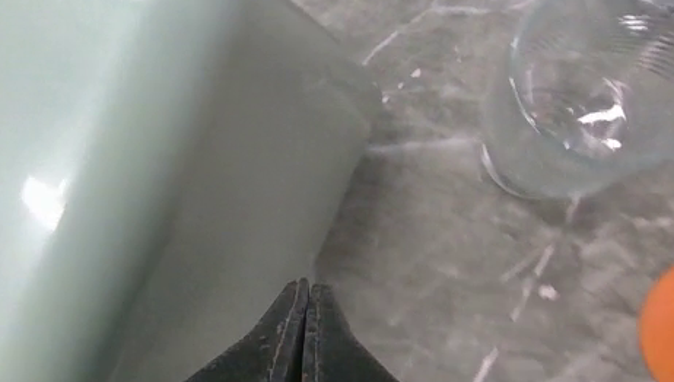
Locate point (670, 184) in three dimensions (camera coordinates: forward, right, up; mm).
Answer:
(310, 163, 3)

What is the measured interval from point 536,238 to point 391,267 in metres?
0.07

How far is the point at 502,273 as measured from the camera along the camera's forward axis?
0.31 meters

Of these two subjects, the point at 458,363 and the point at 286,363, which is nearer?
the point at 286,363

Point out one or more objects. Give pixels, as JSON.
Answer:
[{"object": "clear glass", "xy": [600, 82]}]

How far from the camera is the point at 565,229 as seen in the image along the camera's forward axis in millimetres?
312

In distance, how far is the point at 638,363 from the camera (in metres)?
0.30

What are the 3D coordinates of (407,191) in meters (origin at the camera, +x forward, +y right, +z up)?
(0.322, 0.036, -0.001)

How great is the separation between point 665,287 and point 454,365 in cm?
10.8

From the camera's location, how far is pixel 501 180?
1.026ft

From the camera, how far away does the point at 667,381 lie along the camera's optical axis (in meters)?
0.29

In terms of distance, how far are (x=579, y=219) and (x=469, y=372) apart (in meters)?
0.09

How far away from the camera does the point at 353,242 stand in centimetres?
32.0

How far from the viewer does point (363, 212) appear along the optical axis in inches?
12.70

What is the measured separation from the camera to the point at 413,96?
32.9 cm

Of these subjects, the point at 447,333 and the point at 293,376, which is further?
the point at 447,333

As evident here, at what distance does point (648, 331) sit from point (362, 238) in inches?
5.68
